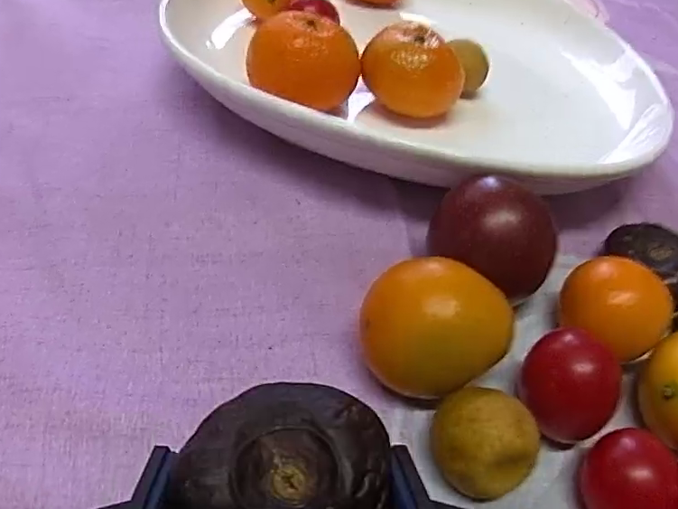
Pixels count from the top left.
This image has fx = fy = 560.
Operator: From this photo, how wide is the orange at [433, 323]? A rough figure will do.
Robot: About 4 cm.
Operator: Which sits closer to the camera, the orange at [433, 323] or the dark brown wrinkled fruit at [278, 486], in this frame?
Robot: It's the dark brown wrinkled fruit.
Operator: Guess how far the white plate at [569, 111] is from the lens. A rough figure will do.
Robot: Maybe 24 cm.
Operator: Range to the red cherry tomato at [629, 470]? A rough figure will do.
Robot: The red cherry tomato at [629, 470] sits about 12 cm away.
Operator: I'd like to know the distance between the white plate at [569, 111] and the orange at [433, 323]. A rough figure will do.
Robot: It's about 19 cm.
